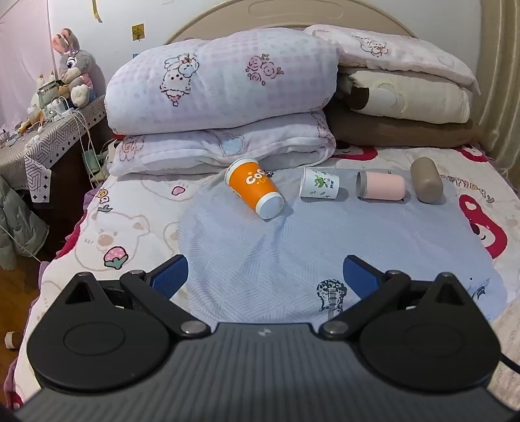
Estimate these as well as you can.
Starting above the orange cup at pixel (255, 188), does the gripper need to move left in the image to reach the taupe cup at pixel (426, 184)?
no
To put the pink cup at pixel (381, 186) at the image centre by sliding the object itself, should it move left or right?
left
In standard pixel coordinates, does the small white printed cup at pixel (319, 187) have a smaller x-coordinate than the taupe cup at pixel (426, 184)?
yes
